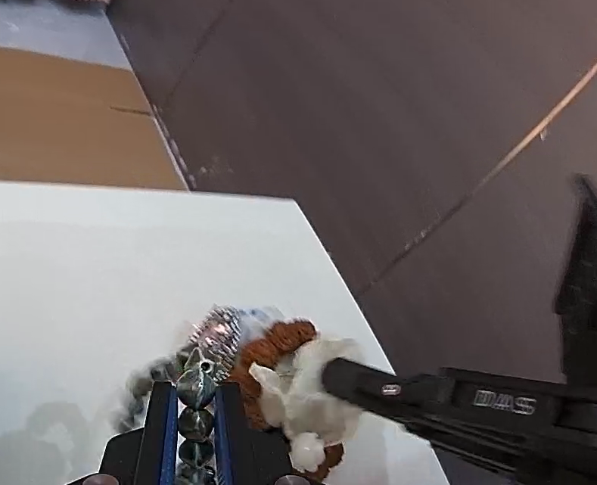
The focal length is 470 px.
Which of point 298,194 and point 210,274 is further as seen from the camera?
point 298,194

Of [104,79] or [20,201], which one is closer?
[20,201]

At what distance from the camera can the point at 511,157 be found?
614mm

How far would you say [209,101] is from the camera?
3.466 ft

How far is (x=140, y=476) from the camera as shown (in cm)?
7.4

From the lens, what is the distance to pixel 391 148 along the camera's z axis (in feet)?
2.448

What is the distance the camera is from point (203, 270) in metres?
0.285

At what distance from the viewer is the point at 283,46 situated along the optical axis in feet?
2.970

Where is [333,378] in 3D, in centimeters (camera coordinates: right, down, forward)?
(1.7, 5.9, 19.8)

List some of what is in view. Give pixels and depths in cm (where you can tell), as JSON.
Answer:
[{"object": "dark wall", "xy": [454, 15], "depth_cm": 66.5}, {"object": "white table", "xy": [38, 265], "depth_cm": 20.9}, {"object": "dark green bead bracelet", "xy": [197, 424]}]

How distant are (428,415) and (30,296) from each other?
18.4 cm

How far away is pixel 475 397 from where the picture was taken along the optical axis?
14.3cm

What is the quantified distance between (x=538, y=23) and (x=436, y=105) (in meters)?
0.221

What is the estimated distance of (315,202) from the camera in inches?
33.27

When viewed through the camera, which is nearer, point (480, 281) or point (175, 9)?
point (480, 281)

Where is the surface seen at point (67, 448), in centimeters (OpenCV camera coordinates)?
(-9.3, 8.6, 16.3)

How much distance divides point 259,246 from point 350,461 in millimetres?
163

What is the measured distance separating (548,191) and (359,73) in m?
0.387
